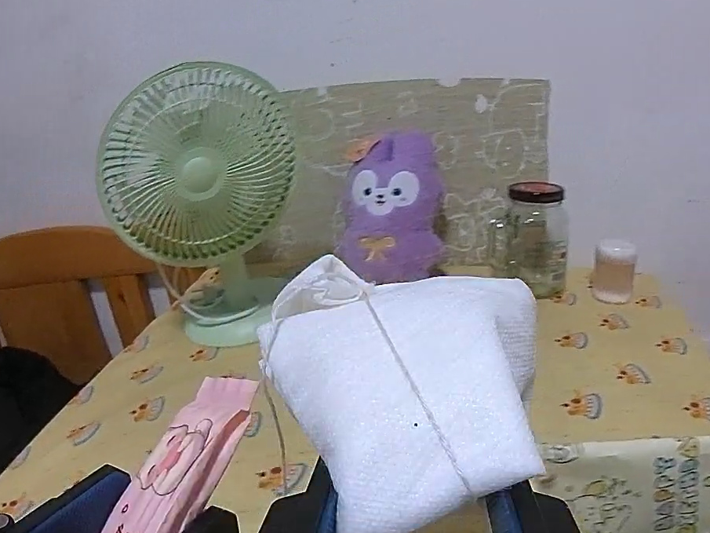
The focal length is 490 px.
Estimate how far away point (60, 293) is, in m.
0.79
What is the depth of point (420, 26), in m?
0.56
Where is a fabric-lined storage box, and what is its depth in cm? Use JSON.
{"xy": [632, 494], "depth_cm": 22.8}
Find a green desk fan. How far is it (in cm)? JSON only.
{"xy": [196, 155], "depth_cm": 40.2}
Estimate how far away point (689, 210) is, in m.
0.64
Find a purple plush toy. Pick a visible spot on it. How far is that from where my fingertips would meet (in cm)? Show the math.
Where the fingertips would meet: pixel (421, 469), depth ≈ 12.9 cm
Purple plush toy: pixel (392, 200), depth ≈ 59.9 cm
Forward = object depth - fingertip depth = 59.9 - 12.9 = 47.0 cm
Right of the fingertips ≈ -3.3 cm
Down from the fingertips ≈ -20.9 cm
Total distance = √(forward² + right² + down²) = √(47.0² + (-3.3)² + (-20.9)²) = 51.5 cm
